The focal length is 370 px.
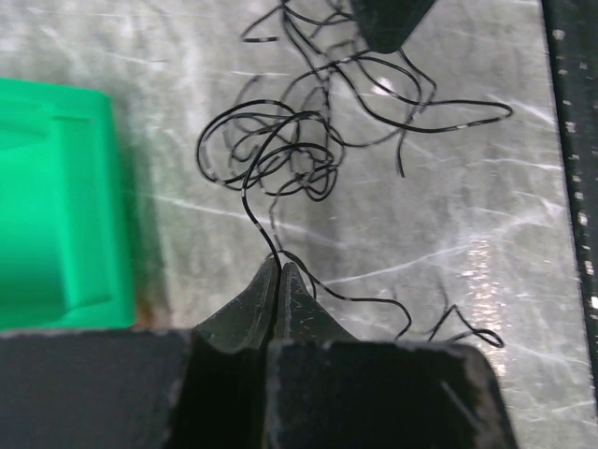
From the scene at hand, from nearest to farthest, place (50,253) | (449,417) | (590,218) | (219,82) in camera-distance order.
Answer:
(449,417), (590,218), (219,82), (50,253)

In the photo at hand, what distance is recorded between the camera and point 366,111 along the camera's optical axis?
0.18 metres

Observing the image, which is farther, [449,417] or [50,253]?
[50,253]

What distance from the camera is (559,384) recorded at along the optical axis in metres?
0.17

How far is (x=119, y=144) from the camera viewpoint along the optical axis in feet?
0.70

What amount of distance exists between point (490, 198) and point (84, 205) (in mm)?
195

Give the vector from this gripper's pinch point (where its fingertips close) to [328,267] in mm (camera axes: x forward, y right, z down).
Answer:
(42, 22, 3)

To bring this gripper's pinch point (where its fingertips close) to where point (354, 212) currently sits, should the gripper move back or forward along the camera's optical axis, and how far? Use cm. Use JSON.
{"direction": "forward", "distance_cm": 3.7}

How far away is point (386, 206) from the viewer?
183mm

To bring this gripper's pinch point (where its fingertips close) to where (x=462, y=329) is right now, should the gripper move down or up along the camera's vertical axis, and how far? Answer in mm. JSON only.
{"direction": "down", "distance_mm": 33}

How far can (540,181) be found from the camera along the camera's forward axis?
0.17 meters

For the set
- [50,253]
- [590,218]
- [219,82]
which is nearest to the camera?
[590,218]

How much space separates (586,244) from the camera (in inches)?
6.44

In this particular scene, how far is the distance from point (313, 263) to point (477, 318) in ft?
0.28

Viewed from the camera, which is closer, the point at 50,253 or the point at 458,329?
the point at 458,329

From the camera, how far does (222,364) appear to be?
0.139 feet

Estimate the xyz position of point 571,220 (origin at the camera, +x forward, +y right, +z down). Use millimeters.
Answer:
(165, 125, -3)

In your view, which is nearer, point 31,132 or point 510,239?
point 510,239

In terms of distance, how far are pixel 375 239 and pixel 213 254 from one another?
0.09m

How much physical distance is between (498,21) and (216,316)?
17.9 centimetres

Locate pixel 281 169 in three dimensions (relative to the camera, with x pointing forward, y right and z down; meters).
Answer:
(0.194, -0.008, -0.030)

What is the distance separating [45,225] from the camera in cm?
22.8

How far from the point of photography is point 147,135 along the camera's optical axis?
210 mm

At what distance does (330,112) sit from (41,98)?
13.6cm

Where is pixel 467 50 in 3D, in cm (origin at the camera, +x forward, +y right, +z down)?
(17.0, 8.0, -8.3)

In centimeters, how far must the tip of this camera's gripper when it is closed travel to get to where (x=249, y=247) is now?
5.5
